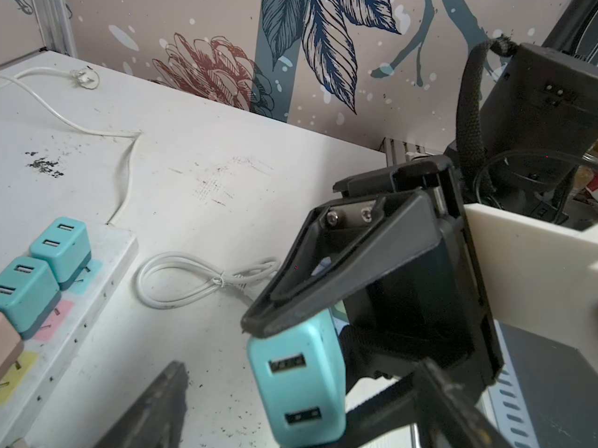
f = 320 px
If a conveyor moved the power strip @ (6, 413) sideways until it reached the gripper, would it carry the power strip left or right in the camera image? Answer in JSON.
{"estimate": "right"}
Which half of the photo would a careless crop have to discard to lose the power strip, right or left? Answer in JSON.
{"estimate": "left"}
